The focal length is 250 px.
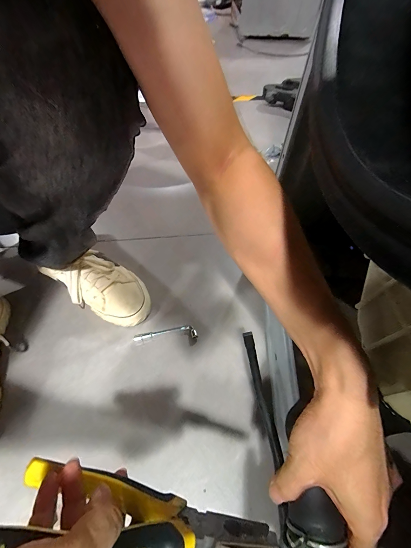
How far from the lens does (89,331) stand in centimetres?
44.8

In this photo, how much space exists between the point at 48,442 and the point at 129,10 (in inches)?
18.76

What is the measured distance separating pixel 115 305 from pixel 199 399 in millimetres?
208

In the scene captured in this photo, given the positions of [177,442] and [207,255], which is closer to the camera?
[177,442]

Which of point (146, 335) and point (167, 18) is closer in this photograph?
point (167, 18)

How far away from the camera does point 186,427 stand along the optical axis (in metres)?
0.36

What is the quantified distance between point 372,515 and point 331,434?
0.06m

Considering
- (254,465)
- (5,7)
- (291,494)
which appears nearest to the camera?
(5,7)

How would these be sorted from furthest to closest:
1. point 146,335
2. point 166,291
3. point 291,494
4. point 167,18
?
point 166,291 > point 146,335 > point 291,494 > point 167,18

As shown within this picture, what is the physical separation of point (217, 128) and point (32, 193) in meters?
0.18

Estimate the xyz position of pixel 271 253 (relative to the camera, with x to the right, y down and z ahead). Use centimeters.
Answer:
(5.8, -1.8, 21.7)

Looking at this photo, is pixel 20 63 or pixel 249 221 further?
pixel 249 221

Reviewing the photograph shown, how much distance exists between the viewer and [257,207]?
227 mm

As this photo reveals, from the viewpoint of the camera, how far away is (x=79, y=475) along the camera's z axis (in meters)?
0.19

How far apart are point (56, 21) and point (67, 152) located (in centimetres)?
7.1

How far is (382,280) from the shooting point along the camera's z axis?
8.24 inches

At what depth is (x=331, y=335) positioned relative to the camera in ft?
0.61

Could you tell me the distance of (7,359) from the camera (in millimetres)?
415

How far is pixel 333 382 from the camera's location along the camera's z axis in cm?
17.7

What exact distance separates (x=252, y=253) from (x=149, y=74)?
6.28 inches

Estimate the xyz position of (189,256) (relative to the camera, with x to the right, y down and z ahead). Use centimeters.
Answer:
(-3.5, -3.9, 56.1)

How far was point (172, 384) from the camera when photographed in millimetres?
400

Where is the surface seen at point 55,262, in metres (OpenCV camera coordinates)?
(-0.230, -0.018, 0.378)
